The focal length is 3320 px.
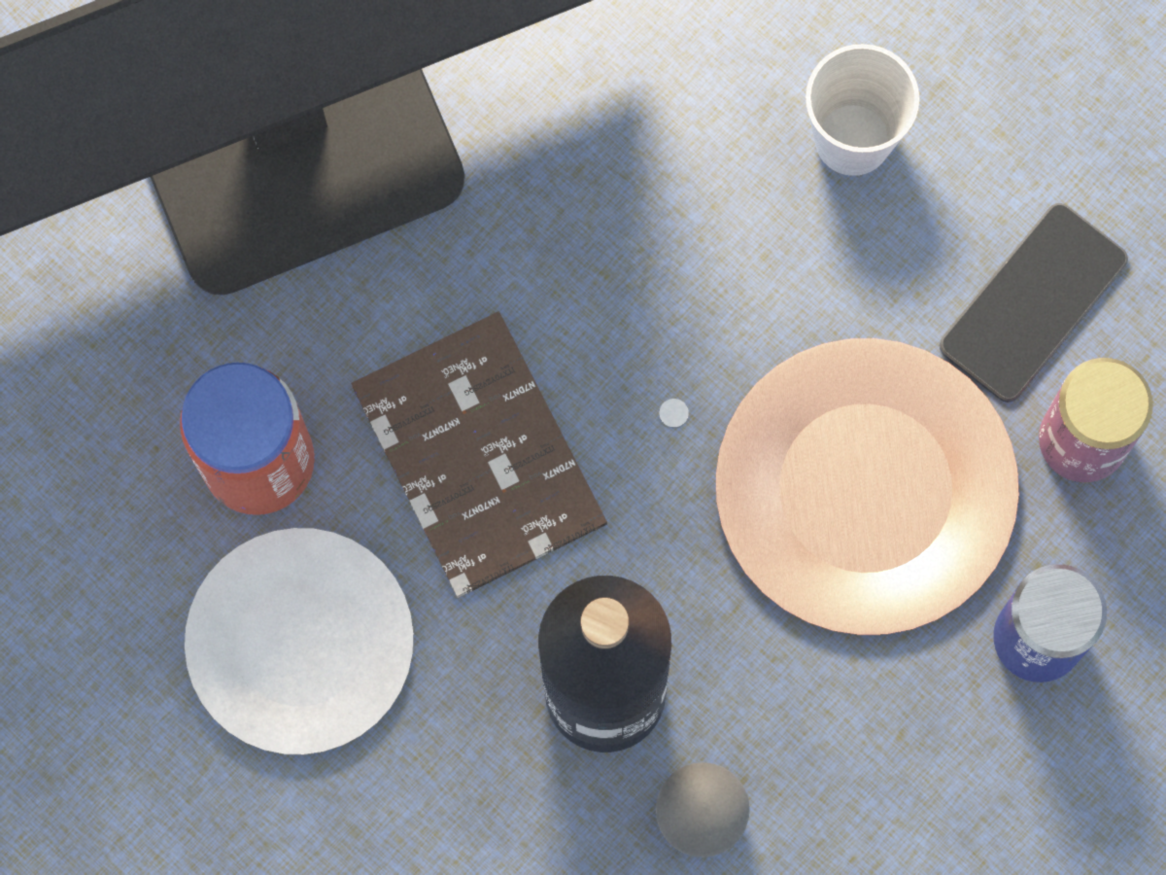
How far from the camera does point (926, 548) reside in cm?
243.0

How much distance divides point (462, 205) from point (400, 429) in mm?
180

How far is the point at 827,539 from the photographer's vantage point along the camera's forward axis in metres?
2.432

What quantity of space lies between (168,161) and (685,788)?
58.4cm

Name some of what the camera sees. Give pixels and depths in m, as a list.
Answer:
- phone [1033, 302]: 2.465 m
- ball [703, 809]: 2.327 m

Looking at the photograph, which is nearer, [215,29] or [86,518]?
[215,29]

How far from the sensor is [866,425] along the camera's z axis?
2.450 m

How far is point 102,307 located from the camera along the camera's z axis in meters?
2.479

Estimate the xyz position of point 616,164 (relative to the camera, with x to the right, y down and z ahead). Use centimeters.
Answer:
(2.5, -20.5, 250.0)

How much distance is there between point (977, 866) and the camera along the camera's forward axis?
2.383m

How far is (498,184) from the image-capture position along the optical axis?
249.8cm

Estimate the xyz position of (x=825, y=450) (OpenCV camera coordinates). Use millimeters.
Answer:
(178, 10, 2446)

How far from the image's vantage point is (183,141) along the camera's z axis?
7.781 feet

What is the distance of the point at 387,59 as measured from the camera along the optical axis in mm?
2382

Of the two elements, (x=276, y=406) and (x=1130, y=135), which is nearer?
(x=276, y=406)

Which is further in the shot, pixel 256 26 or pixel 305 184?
pixel 305 184

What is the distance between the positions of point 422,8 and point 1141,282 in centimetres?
58.2

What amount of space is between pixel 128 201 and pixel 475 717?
1.545 ft
